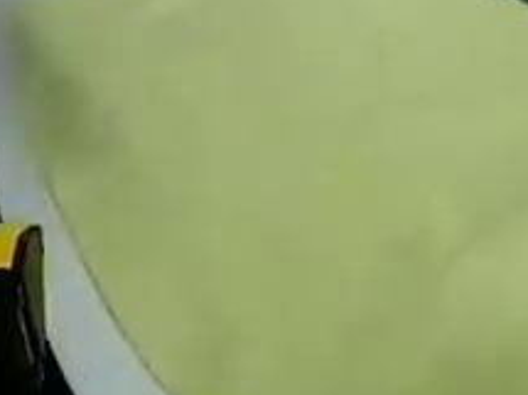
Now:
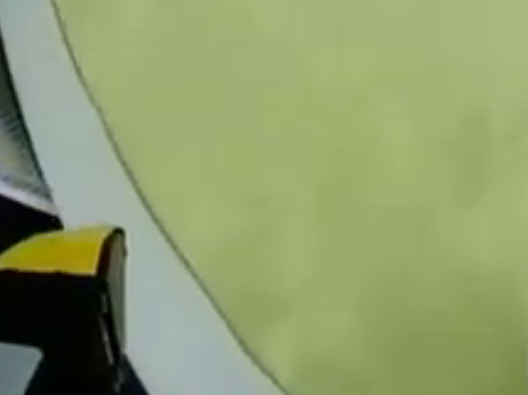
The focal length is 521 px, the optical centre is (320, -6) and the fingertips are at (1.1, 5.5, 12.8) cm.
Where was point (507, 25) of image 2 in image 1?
[452, 138]
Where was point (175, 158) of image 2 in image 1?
[142, 283]
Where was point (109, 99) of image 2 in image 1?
[81, 226]
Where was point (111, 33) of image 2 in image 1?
[82, 159]
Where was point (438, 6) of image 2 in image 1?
[384, 123]
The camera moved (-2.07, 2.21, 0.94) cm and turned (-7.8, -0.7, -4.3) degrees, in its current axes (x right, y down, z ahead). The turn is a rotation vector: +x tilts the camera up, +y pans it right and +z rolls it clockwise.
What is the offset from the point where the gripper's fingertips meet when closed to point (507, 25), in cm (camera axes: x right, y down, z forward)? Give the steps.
In image 1: (452, 138)
Lens distortion: small
With the camera's turn undone = (452, 138) rotated by (7.8, 0.7, 4.3) degrees = (447, 74)
Shift in x = 447 − 507 = -60 px
Pixels from centre = 447 − 320 = 127 px
Depth = (focal length × move right − pixels from centre × move ahead) ÷ shift = (521 × (-2.07) − 127 × 0.94) ÷ (-60) = (-1078.47 − 119.38) ÷ (-60) = -1197.85 ÷ (-60) = 20.0 cm
Right of the camera ≈ 7.5 cm
Down from the camera ≈ 1.3 cm
Offset = (right, down, depth) − fingertips = (7.5, 1.3, 20.0) − (1.1, 5.5, 12.8) = (6.4, -4.2, 7.2) cm
Would closing now pinch that exact spot? no
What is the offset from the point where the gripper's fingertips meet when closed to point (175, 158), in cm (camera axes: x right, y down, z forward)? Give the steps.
In image 1: (142, 283)
Lens distortion: too large to triangulate
Depth ≈ 16.3 cm
Right of the camera ≈ -4.8 cm
Down from the camera ≈ 5.5 cm
Offset = (right, down, depth) − fingertips = (-4.8, 5.5, 16.3) − (1.1, 5.5, 12.8) = (-5.9, 0.0, 3.5) cm
Would closing now pinch that exact spot? no
